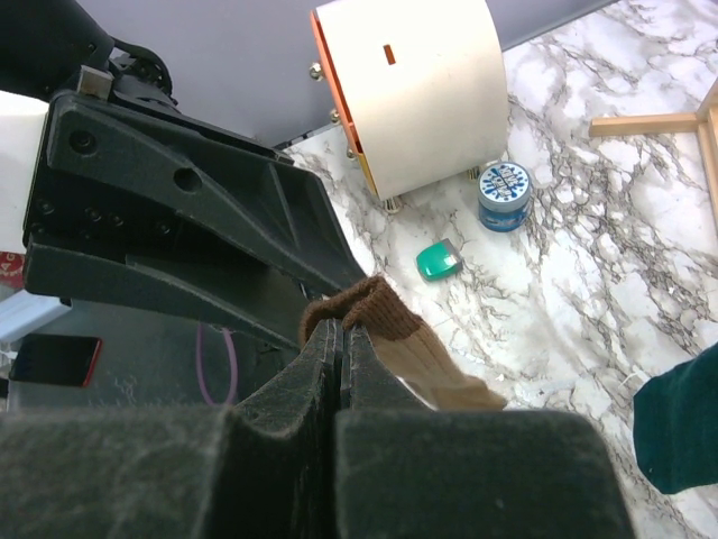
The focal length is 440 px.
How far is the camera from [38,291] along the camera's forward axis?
155mm

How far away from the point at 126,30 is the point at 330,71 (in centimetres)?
32.1

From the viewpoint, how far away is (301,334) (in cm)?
16.0

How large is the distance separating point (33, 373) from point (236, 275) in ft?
2.313

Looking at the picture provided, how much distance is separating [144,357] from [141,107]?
22.62 inches

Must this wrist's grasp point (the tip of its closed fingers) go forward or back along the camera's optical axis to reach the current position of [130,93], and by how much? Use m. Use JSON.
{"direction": "forward", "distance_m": 0.058}

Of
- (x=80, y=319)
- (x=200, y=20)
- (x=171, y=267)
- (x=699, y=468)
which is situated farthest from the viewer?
(x=80, y=319)

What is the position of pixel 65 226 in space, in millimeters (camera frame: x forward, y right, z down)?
(159, -109, -17)

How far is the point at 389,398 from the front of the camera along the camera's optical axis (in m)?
0.081

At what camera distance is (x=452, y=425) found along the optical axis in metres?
0.032

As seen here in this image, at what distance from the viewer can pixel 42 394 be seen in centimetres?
66.8

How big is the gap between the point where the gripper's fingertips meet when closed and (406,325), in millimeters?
25

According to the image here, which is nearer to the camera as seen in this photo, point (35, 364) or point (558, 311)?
point (558, 311)

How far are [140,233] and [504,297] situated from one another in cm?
46.9

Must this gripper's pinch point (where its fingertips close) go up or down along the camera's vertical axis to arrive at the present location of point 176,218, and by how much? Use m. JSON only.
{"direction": "up", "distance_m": 0.042}

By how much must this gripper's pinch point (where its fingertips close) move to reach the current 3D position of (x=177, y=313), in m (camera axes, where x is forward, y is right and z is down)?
(0.016, -0.064, -0.004)

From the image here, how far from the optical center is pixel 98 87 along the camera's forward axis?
0.150 meters

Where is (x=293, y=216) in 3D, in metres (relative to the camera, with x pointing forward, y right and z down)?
(0.183, -0.029, -0.023)

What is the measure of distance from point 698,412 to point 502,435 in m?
0.310

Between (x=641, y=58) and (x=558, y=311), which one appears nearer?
(x=558, y=311)

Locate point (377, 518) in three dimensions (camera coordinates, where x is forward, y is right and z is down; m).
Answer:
(0.028, 0.001, 0.016)

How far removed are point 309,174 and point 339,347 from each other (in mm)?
106

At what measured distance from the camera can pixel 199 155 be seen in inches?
6.48

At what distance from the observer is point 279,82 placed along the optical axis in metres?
0.700

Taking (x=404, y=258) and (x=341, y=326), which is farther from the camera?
(x=404, y=258)

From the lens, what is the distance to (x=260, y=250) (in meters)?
0.154

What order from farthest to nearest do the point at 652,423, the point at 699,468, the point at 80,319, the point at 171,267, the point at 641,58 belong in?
the point at 80,319
the point at 641,58
the point at 652,423
the point at 699,468
the point at 171,267
